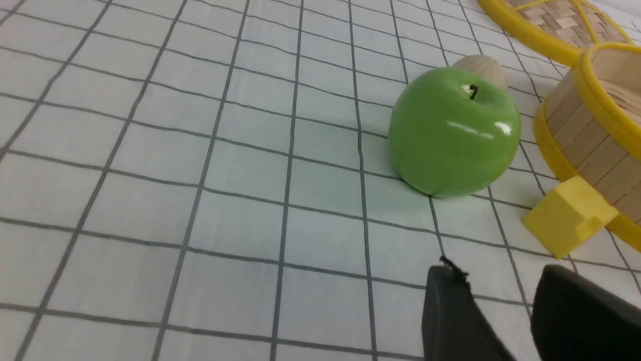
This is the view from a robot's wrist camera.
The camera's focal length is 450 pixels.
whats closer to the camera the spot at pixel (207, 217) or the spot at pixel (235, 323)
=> The spot at pixel (235, 323)
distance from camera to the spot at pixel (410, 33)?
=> 451 millimetres
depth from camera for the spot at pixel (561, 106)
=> 368 millimetres
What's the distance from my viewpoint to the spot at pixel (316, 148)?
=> 296 millimetres
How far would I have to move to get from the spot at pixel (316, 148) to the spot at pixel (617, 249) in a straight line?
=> 224 millimetres
